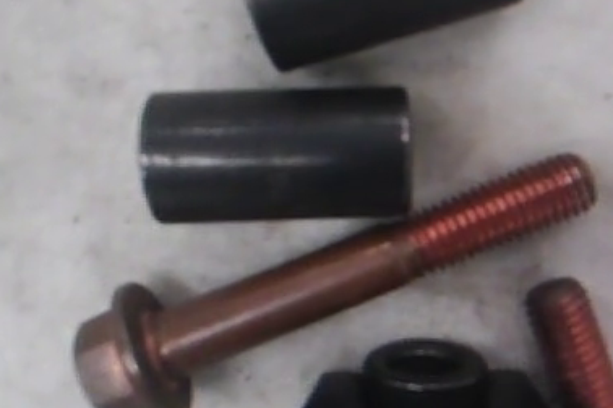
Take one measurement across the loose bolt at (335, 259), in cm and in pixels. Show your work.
Physical span ≈ 6.1 cm
Edge pixels: (84, 388), (489, 181)
Apparent span = √((489 - 84)² + (388 - 181)²) = 455 px
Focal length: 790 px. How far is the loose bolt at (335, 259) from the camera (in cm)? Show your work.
Depth = focal length · physical span / apparent span = 790 · 6.1 / 455 = 10.6 cm
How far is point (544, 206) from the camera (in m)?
0.111
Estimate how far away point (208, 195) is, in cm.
10.1
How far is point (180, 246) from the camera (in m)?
0.117
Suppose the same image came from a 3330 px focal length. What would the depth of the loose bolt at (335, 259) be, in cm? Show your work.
Depth = focal length · physical span / apparent span = 3330 · 6.1 / 455 = 44.6 cm
